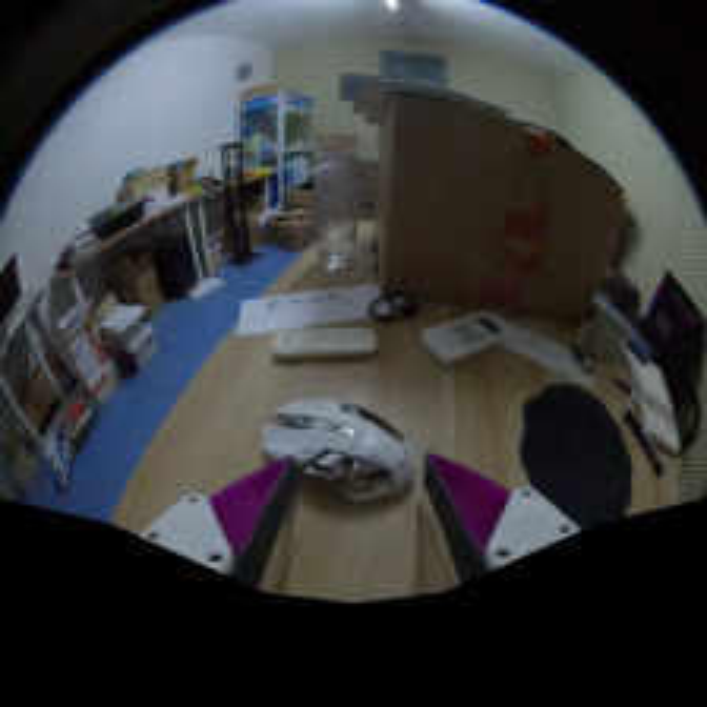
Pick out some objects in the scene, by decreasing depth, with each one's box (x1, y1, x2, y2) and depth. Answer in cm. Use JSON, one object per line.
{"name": "cardboard box", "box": [287, 189, 316, 211], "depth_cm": 265.6}
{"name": "cardboard box", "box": [312, 133, 360, 152], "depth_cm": 242.2}
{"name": "cardboard box", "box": [265, 208, 316, 252], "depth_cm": 229.4}
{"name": "black computer tower", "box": [155, 237, 199, 300], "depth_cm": 164.5}
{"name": "cardboard box", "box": [167, 158, 196, 196], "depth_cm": 154.4}
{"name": "cardboard box", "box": [104, 249, 164, 319], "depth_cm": 137.1}
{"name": "white paper sheet", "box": [101, 306, 145, 335], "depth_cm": 109.7}
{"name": "white paper sheet", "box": [237, 284, 382, 338], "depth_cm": 39.2}
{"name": "clear plastic bottle", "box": [312, 152, 360, 271], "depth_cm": 38.0}
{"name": "white paper sheet", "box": [496, 316, 593, 391], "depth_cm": 35.1}
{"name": "white air conditioner remote", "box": [420, 312, 508, 366], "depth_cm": 31.7}
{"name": "white remote control", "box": [271, 328, 376, 357], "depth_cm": 31.2}
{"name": "cardboard box", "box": [376, 92, 625, 325], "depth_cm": 30.1}
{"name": "white computer mouse", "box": [262, 398, 417, 502], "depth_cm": 18.3}

